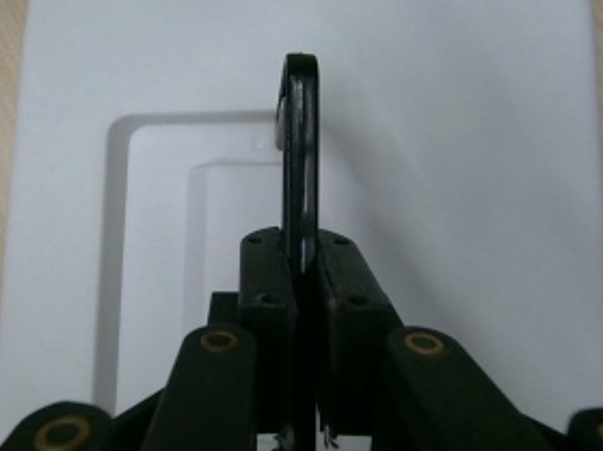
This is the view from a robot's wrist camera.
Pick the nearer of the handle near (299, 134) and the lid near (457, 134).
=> The handle is closest.
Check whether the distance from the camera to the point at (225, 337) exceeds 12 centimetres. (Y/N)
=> N.
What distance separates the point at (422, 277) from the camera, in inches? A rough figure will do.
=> About 6 inches from the camera.
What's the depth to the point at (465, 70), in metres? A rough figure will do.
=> That's 0.17 metres.
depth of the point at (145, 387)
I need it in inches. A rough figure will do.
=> 6 inches.
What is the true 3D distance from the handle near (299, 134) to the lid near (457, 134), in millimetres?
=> It's about 95 millimetres.
